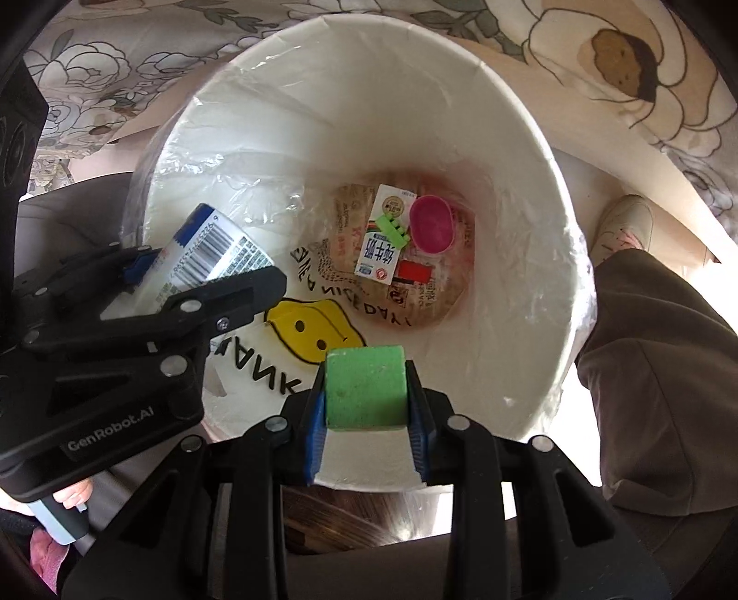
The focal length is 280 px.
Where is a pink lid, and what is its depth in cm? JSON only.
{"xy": [431, 224], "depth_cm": 30.7}
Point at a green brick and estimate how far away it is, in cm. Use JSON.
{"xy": [392, 229], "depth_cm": 32.6}
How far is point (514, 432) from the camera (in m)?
0.10
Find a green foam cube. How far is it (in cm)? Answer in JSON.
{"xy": [366, 388], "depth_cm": 9.5}
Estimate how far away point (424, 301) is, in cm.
34.8
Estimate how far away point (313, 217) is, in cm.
29.0
